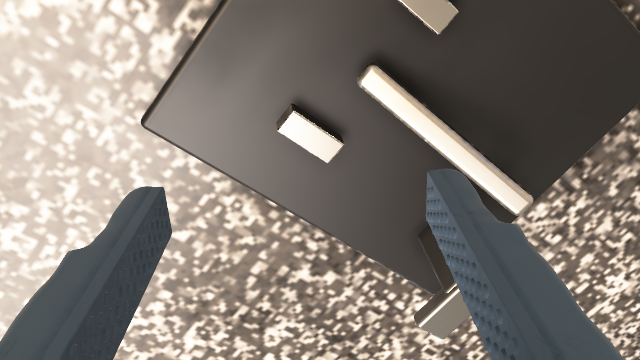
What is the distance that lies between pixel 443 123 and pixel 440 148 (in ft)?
0.034

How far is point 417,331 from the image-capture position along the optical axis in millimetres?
316

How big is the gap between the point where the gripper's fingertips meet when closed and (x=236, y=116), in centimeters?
7.1

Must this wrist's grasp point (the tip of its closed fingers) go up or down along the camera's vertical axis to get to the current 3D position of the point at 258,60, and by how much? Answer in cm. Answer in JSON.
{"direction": "up", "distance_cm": 5.5}

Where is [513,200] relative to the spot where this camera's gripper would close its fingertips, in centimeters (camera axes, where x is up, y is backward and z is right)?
(-0.1, -5.3, 8.7)

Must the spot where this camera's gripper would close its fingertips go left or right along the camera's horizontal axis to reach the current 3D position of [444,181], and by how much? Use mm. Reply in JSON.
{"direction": "right", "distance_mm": 44}

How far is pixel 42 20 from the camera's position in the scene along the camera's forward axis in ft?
0.663

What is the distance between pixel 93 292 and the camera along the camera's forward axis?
4.43 inches

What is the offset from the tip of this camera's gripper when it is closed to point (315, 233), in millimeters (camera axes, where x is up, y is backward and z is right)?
(-20, -102, 5)

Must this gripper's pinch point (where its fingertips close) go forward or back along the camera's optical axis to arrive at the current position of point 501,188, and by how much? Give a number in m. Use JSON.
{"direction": "forward", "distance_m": 0.052}

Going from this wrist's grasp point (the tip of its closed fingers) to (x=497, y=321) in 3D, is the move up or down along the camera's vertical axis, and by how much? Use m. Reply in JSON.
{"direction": "down", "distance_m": 0.021}

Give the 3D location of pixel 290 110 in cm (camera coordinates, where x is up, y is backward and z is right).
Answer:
(2.9, -22.0, -1.2)

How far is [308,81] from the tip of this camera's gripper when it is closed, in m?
0.071

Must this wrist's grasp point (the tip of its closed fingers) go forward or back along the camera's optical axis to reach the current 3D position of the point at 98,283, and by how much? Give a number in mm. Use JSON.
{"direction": "back", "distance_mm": 52}

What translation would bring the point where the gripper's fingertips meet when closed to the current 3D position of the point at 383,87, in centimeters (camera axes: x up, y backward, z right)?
(4.4, -4.5, 3.2)

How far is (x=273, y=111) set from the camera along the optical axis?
0.738 ft

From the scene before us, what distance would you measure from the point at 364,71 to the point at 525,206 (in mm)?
87

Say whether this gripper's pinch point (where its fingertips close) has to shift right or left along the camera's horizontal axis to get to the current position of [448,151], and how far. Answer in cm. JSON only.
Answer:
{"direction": "right", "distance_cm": 6.0}

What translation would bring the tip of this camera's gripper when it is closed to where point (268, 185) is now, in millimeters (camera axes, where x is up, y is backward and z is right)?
(4, -75, -16)
